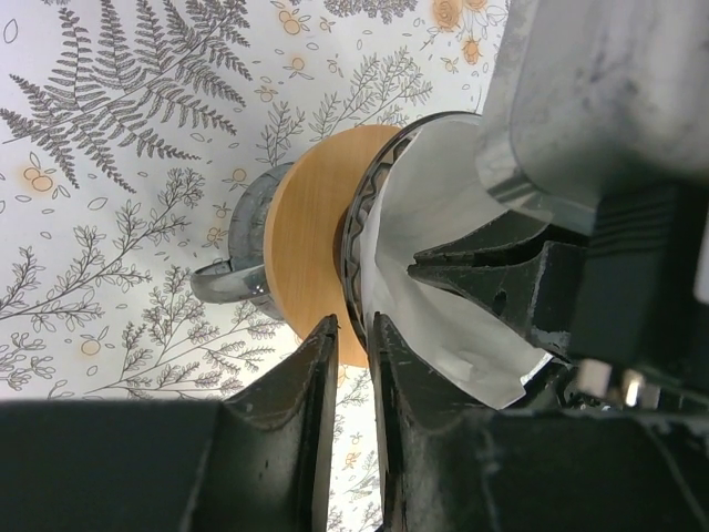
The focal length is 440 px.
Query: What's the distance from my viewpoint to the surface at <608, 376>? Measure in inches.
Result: ~3.2in
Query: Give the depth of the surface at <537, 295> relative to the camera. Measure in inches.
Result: ~4.6in
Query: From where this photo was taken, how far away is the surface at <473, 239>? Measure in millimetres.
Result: ~163mm
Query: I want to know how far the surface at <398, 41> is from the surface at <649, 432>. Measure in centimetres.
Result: ~35.5cm
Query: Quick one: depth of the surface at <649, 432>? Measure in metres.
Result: ~0.033m
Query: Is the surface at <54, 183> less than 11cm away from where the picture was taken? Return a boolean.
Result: false
